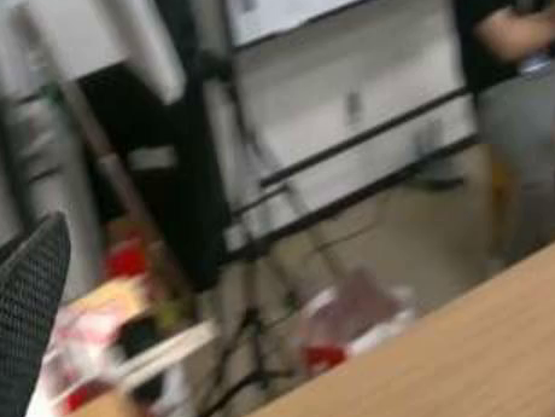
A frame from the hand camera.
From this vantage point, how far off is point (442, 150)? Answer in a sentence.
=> Along the camera's viewing axis, point (442, 150) is 281 cm out.
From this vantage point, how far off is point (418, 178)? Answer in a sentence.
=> Along the camera's viewing axis, point (418, 178) is 275 cm out.
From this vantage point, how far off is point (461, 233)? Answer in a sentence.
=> Along the camera's viewing axis, point (461, 233) is 232 cm out.
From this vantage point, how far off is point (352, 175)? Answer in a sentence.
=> Along the camera's viewing axis, point (352, 175) is 268 cm out.
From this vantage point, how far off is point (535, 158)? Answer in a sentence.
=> Along the camera's viewing axis, point (535, 158) is 170 cm out.
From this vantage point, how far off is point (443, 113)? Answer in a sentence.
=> Along the camera's viewing axis, point (443, 113) is 277 cm out.
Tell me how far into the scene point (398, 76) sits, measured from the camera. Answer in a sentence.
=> Point (398, 76) sits 265 cm from the camera.
